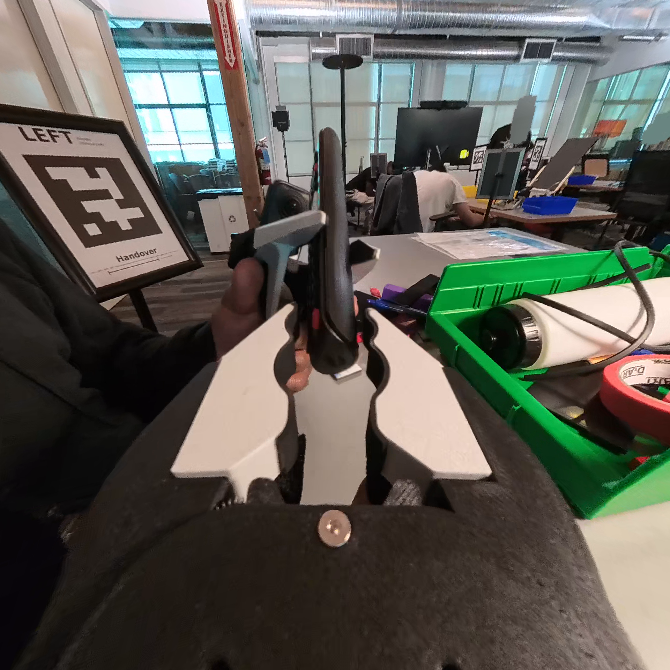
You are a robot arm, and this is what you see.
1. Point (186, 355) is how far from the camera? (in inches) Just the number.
11
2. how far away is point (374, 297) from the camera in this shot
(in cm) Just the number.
44
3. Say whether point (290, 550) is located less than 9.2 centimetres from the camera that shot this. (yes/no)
yes
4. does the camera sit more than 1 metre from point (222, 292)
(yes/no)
yes
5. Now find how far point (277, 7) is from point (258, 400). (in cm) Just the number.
546
